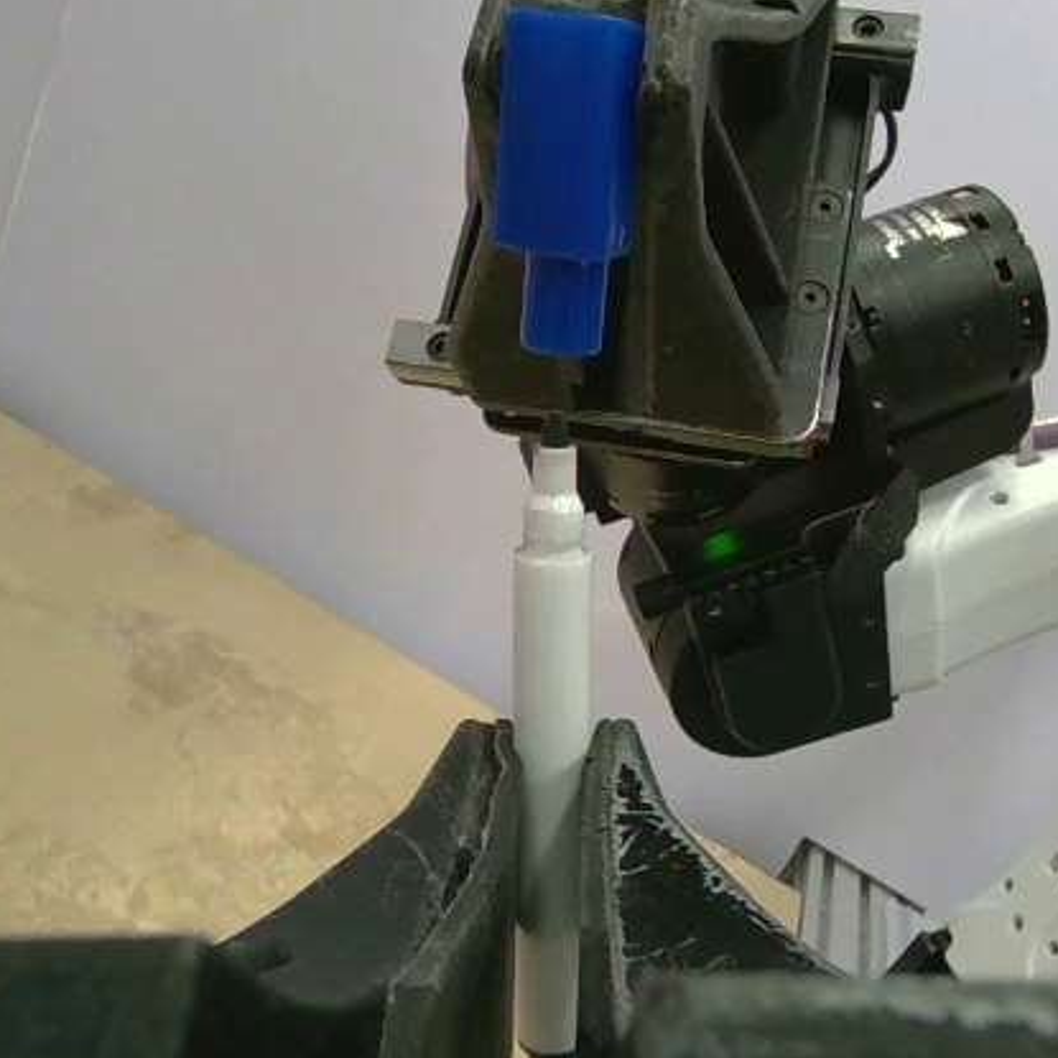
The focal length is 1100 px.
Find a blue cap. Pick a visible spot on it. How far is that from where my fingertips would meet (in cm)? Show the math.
Where the fingertips would meet: pixel (562, 740), depth ≈ 14.8 cm
Blue cap: pixel (567, 166), depth ≈ 10.8 cm
Forward = object depth - fingertip depth = 10.8 - 14.8 = -4.0 cm
Right of the fingertips ≈ 0.2 cm
Down from the fingertips ≈ -6.3 cm
Straight-line distance = √(forward² + right² + down²) = √((-4.0)² + 0.2² + (-6.3)²) = 7.5 cm
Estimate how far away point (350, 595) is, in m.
0.811
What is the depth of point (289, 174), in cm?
74.4
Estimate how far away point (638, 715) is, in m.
0.787
